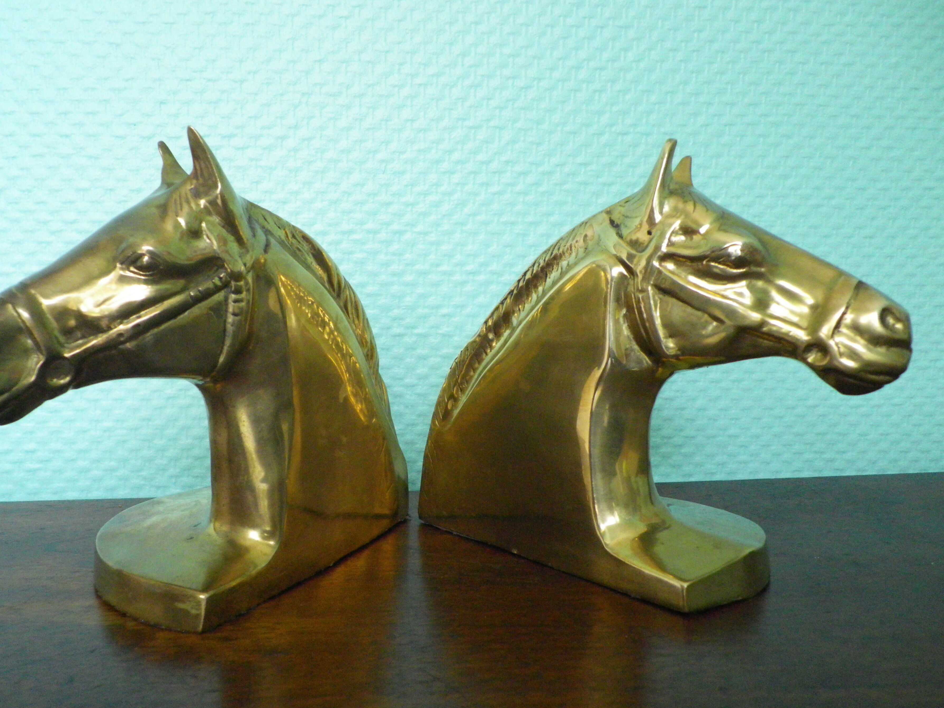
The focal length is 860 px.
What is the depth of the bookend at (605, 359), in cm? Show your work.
Edge pixels: (672, 141), (427, 523)
Actual span ≈ 18.6 cm
Span in pixels = sqrt((672 - 427)^2 + (523 - 141)^2) = 454 px
Distance from the camera = focal length * actual span / span in pixels = 860 * 18.6 / 454 = 35.2 cm
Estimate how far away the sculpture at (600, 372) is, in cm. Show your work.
Edge pixels: (674, 140), (426, 521)
Actual span ≈ 18.6 cm
Span in pixels = sqrt((674 - 426)^2 + (521 - 140)^2) = 455 px
Distance from the camera = focal length * actual span / span in pixels = 860 * 18.6 / 455 = 35.2 cm
